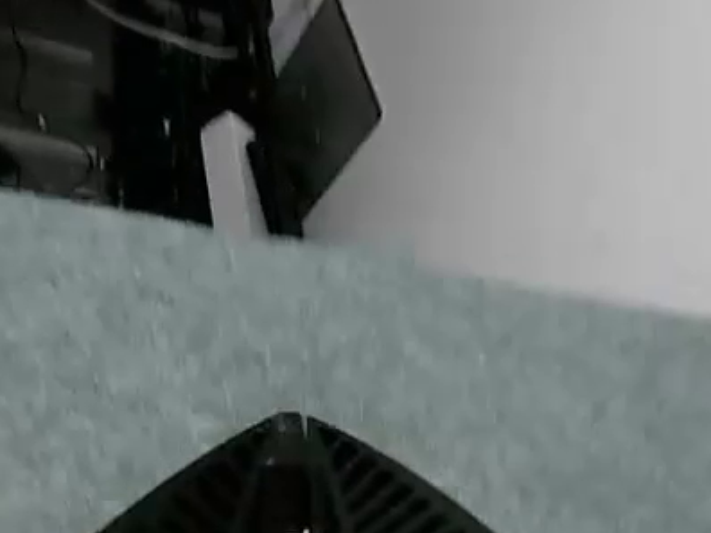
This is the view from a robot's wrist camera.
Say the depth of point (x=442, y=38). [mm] approximately 855 mm
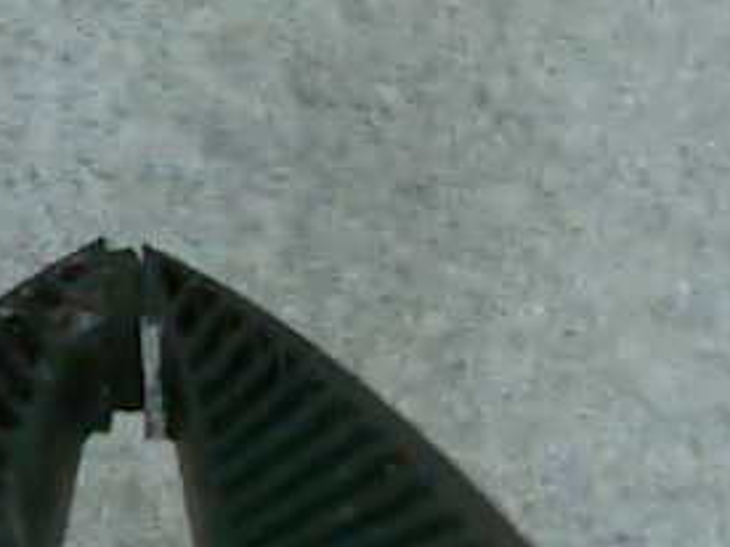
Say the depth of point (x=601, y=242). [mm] approximately 381 mm
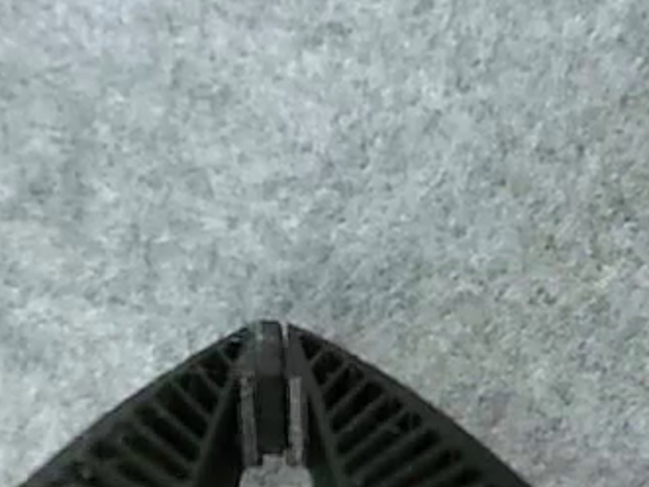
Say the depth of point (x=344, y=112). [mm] approximately 134 mm
